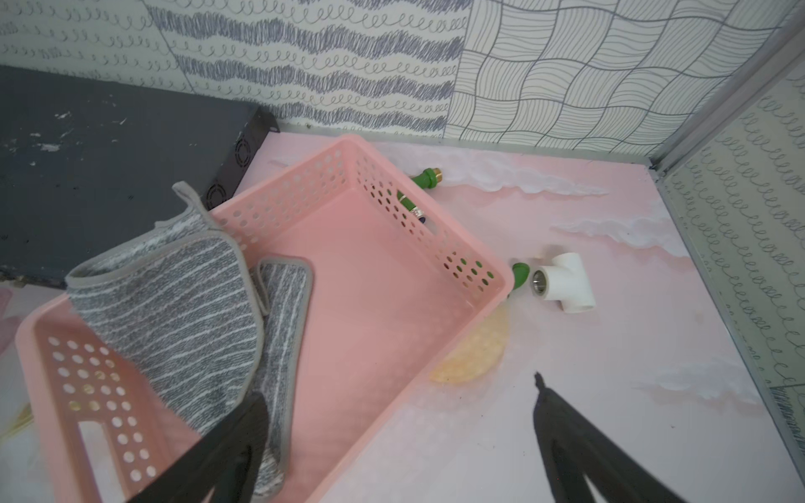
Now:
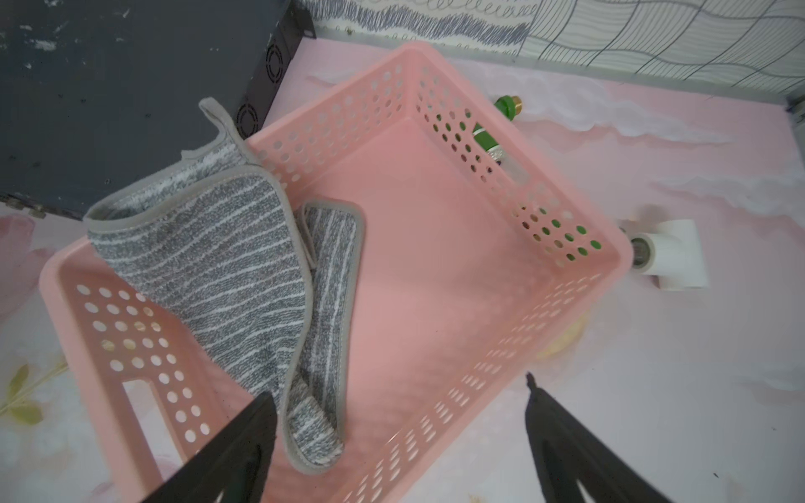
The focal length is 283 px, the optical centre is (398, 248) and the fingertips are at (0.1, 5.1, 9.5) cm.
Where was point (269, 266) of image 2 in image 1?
[224, 313]
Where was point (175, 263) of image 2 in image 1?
[140, 312]
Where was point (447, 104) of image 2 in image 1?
[377, 177]
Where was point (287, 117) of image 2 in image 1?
[245, 192]
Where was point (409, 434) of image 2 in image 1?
[348, 464]
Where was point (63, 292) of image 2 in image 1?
[36, 343]
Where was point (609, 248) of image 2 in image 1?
[498, 276]
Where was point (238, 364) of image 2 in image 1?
[190, 406]
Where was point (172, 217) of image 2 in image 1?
[141, 273]
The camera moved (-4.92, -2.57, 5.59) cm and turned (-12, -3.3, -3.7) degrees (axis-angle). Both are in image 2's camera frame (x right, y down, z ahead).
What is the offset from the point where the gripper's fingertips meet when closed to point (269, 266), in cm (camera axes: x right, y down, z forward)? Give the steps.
Match in image 1: (224, 313)
Lens distortion: small, but non-square pixels can throw off triangulation
Depth by eye ≈ 23.8 cm
Right of the camera = (x - centre x) · depth / focal length = (269 - 398) · 23.8 / 283 = -10.8 cm
Down from the camera = (y - centre y) · depth / focal length = (266 - 248) · 23.8 / 283 = 1.5 cm
From the fingertips = (right, down, depth) - fingertips = (-10.8, 1.5, 23.8) - (0.1, 5.1, 9.5) = (-10.9, -3.6, 14.3) cm
If I closed now, would that point be between the fingertips? no
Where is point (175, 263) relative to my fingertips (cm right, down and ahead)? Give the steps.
Match in image 1: (140, 312)
Lens distortion: small, but non-square pixels can throw off triangulation
Depth by eye ≈ 20.6 cm
Right of the camera = (x - centre x) · depth / focal length = (175 - 398) · 20.6 / 283 = -16.2 cm
Down from the camera = (y - centre y) · depth / focal length = (263 - 248) · 20.6 / 283 = 1.1 cm
From the fingertips = (right, down, depth) - fingertips = (-16.2, 1.1, 20.6) - (0.1, 5.1, 9.5) = (-16.3, -4.0, 11.1) cm
If I closed now, would that point be between the fingertips? no
